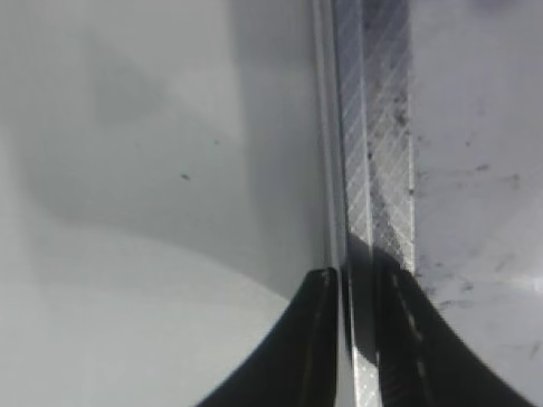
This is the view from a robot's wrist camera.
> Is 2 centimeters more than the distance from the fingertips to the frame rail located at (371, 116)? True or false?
False
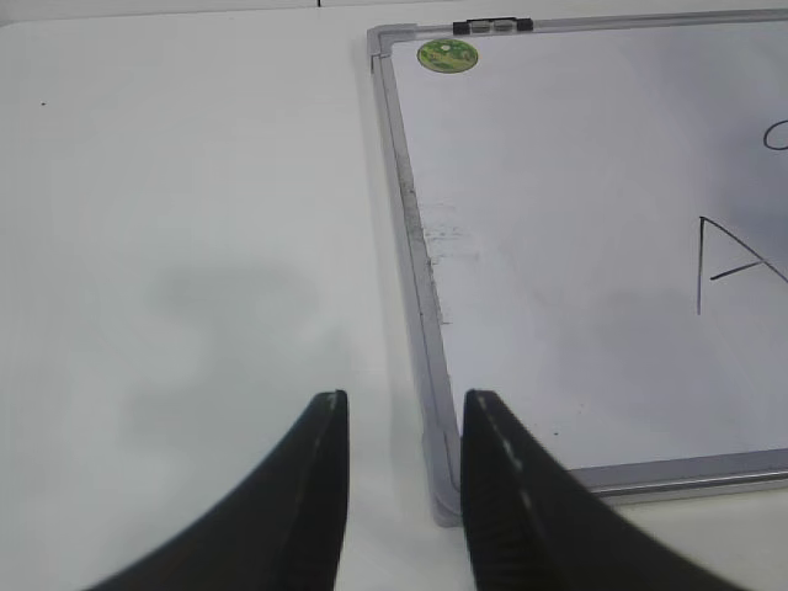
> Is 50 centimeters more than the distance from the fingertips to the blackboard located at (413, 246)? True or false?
True
